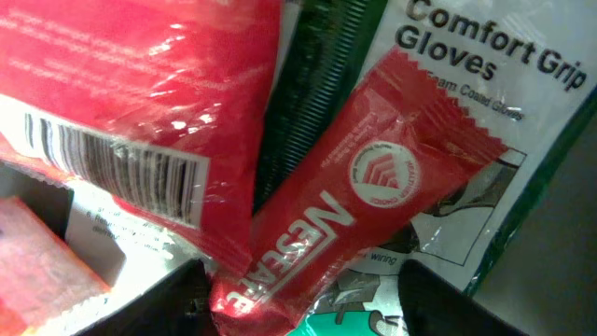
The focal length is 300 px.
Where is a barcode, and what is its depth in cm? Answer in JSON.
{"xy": [154, 177], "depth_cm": 6.4}
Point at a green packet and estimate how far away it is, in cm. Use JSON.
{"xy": [506, 50], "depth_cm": 7.8}
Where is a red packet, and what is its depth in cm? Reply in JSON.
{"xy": [403, 148], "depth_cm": 7.7}
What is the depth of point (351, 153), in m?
0.077
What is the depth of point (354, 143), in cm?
7.7
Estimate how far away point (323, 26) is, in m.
0.072
